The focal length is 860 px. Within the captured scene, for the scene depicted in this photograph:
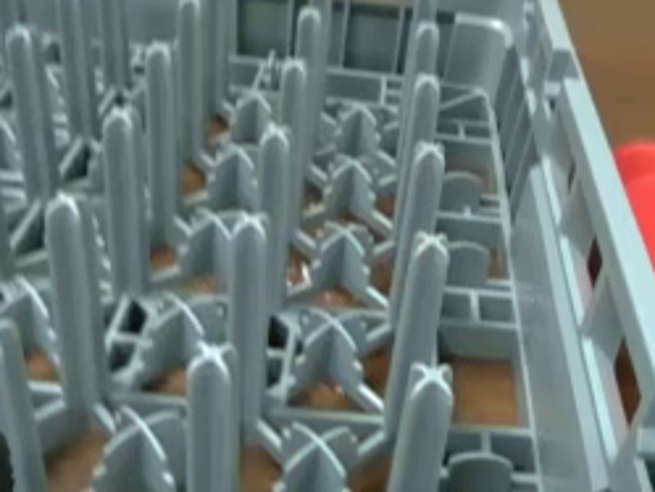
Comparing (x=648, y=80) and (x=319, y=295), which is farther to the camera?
(x=648, y=80)

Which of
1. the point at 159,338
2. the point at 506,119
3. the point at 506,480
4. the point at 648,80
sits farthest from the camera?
the point at 648,80

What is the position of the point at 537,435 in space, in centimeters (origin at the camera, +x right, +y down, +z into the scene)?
(7.1, 6.3, 28.5)

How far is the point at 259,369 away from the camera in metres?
0.279

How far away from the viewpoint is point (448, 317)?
1.144 ft

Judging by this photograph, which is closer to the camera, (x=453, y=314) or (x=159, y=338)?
(x=159, y=338)

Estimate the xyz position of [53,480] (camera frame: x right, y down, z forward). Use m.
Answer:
(-0.084, 0.073, 0.286)

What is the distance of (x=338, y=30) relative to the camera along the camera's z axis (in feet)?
1.577

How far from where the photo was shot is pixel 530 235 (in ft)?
1.092

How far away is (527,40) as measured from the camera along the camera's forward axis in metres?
0.409

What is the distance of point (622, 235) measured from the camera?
0.240 metres

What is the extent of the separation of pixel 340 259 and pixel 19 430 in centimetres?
15.3

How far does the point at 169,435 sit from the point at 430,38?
0.685 ft

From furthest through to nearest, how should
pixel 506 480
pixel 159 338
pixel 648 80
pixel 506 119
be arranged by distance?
1. pixel 648 80
2. pixel 506 119
3. pixel 159 338
4. pixel 506 480

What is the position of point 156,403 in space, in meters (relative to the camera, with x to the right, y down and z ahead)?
(-0.055, 0.051, 0.295)

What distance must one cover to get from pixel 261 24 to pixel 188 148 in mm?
108

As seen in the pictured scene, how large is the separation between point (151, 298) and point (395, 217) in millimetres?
108

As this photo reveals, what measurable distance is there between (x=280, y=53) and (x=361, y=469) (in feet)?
0.913

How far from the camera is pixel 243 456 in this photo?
0.971 ft

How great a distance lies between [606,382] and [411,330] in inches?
2.33

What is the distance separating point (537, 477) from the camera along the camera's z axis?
277mm

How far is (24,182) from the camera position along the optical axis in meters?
0.367

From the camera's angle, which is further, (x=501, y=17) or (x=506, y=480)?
(x=501, y=17)
